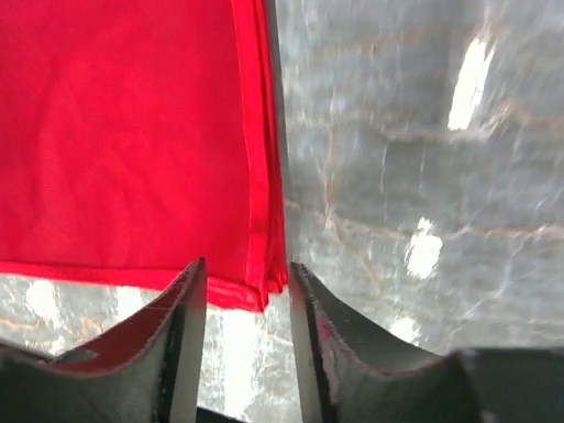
Input: Is it pixel (x=214, y=279) or pixel (x=543, y=65) that's closer to the camera?
[A] pixel (x=543, y=65)
[B] pixel (x=214, y=279)
Output: A
Input: Depth comparison between pixel (x=411, y=170) and pixel (x=456, y=335): which is farther?
[A] pixel (x=411, y=170)
[B] pixel (x=456, y=335)
Output: B
Input: what is distance of pixel (x=9, y=409) to the camera
[A] 32 mm
[B] 64 mm
[C] 16 mm
[D] 126 mm
Output: A
Input: how far away is pixel (x=178, y=117) from the camera in this shot
[A] 172 mm
[B] 352 mm
Output: A
Input: depth from camera for pixel (x=483, y=329)
[A] 89 mm
[B] 125 mm
[C] 176 mm
Output: C
Input: Now find how far pixel (x=543, y=65) is from pixel (x=178, y=117).
[A] 255 mm
[B] 126 mm
Output: B
Input: Any idea how far pixel (x=483, y=329) is from pixel (x=411, y=170)?
[A] 50 mm
[B] 73 mm
Output: B
